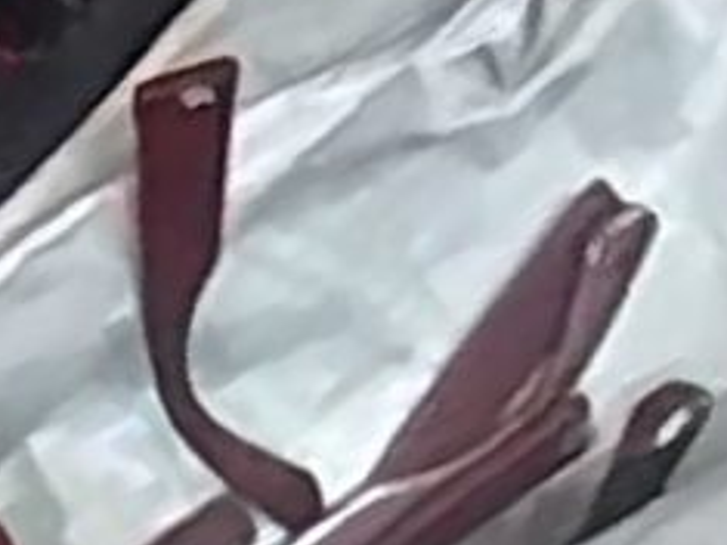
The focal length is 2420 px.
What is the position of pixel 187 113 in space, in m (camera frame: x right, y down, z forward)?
(-0.031, -0.028, 0.427)

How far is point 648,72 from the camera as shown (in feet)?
1.93

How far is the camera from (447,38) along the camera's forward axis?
1.630ft

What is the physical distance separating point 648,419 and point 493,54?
0.319 ft

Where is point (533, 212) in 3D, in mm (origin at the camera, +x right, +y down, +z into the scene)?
(41, -14, 594)

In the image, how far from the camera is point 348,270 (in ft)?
1.86

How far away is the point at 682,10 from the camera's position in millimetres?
590

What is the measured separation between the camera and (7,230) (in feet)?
1.49

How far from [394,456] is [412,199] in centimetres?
6.2

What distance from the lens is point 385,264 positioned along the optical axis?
57.2 cm

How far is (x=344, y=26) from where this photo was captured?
541mm

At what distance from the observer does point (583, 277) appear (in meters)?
0.59

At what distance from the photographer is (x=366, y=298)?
572 millimetres

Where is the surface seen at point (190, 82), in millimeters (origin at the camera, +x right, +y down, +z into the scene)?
(-30, -33, 425)

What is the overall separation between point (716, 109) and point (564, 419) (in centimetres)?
8.9

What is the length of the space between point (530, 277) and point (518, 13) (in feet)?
0.32
